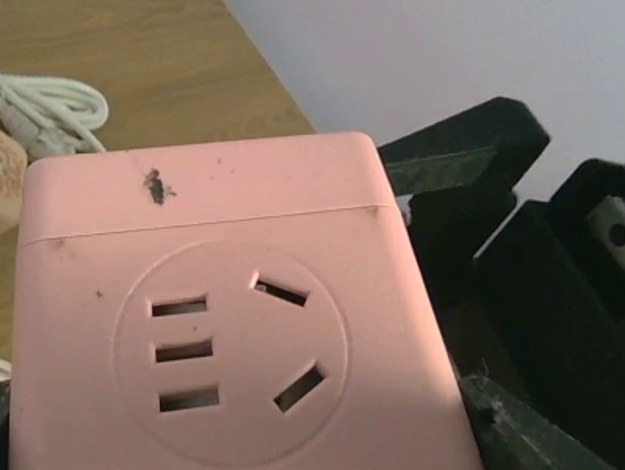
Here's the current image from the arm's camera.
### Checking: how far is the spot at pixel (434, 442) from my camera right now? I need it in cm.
8.5 centimetres.

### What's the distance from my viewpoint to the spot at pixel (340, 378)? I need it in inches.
3.4 inches.

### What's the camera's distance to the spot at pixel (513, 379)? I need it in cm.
16.1 centimetres.

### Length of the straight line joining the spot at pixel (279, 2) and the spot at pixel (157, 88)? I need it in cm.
27.1 centimetres.

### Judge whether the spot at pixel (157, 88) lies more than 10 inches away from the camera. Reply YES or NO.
YES.

